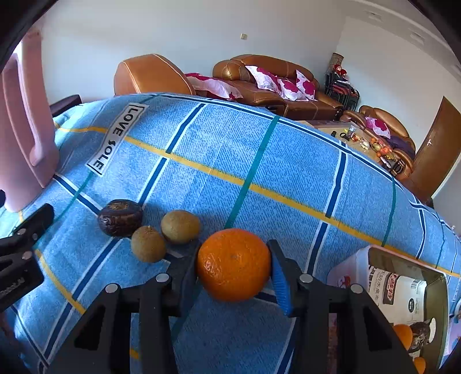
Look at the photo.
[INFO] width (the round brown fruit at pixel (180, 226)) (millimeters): 29
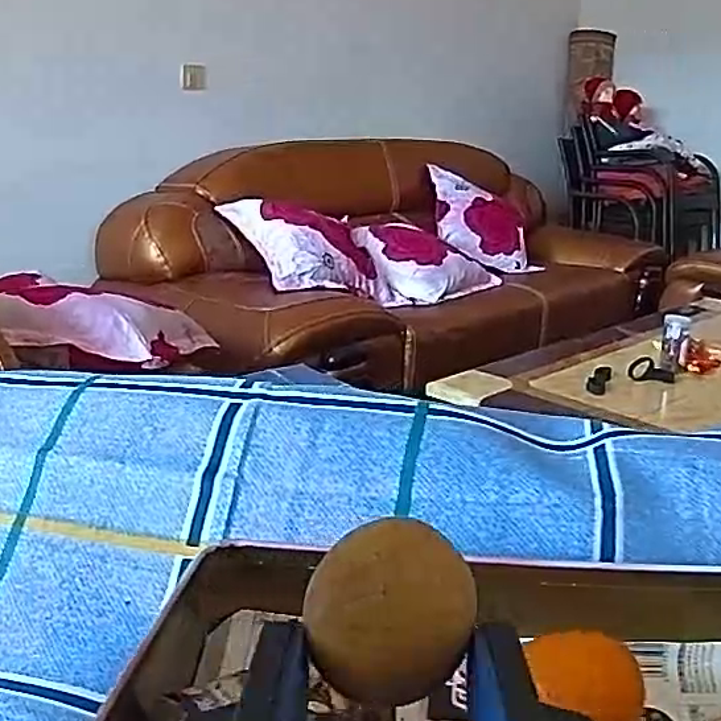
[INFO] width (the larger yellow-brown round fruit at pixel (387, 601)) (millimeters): 27
